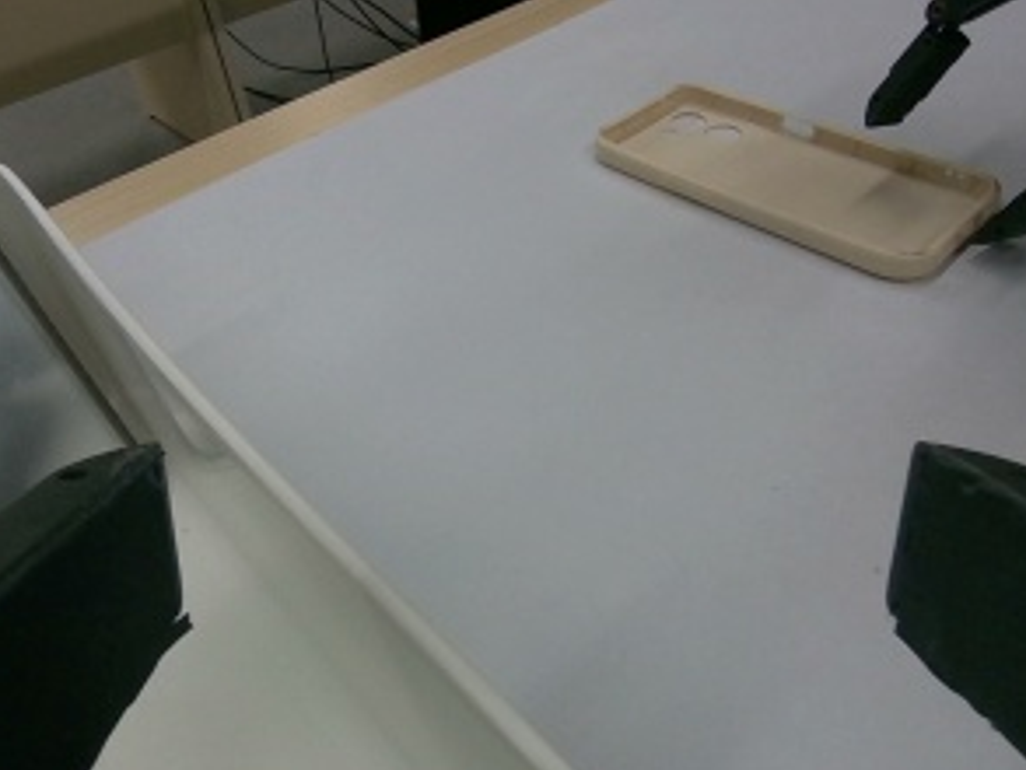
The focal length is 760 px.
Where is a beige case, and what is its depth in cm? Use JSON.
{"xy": [877, 204], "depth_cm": 34.1}
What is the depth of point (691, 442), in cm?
25.6
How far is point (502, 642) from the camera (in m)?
0.212
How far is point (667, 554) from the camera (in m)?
0.227
